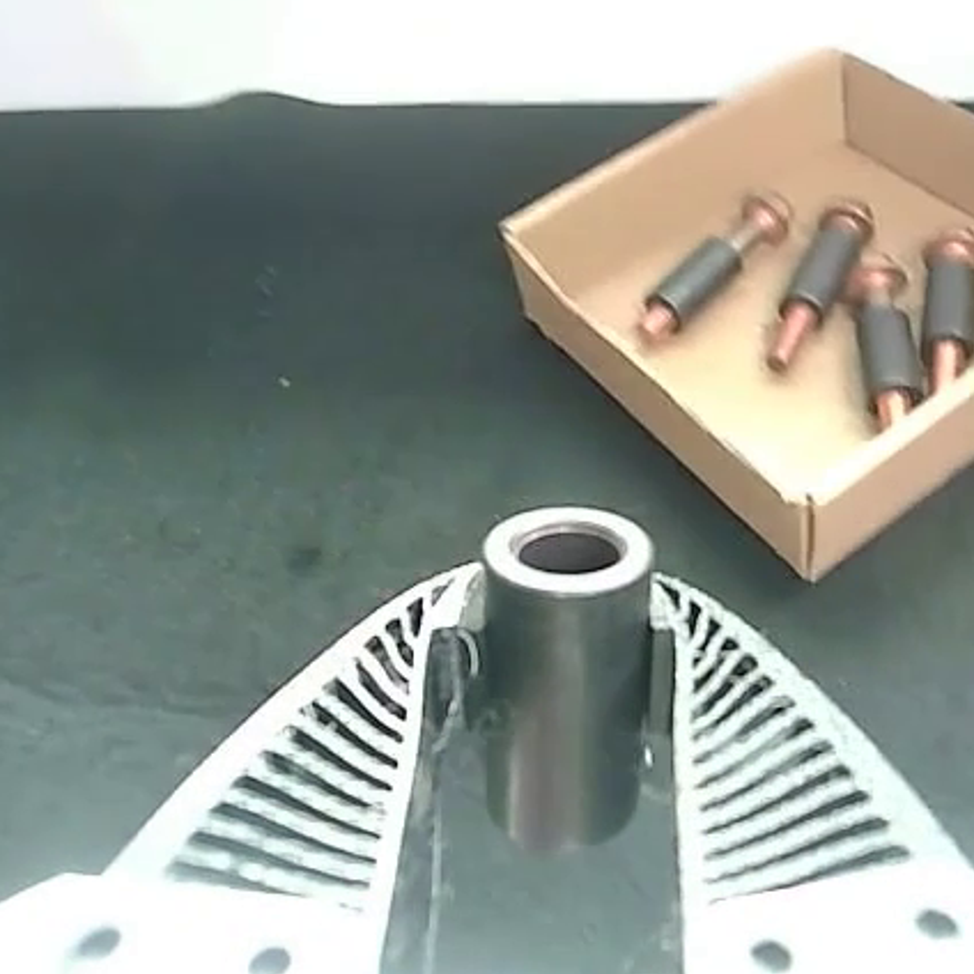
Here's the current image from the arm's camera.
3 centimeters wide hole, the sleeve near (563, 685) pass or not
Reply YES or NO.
YES

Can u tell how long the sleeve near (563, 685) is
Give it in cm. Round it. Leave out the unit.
4

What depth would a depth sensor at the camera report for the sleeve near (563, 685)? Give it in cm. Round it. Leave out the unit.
12

